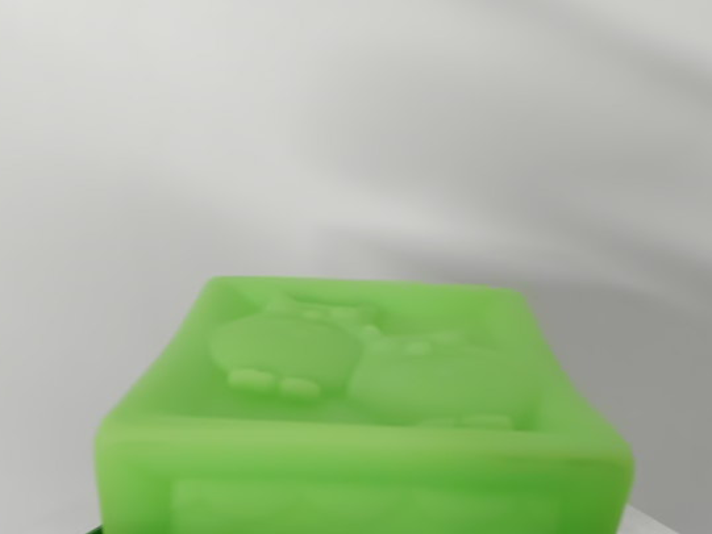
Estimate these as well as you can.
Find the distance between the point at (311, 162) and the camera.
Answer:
0.173 meters
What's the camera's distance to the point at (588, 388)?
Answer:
0.189 meters
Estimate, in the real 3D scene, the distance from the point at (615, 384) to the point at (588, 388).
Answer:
0.007 meters
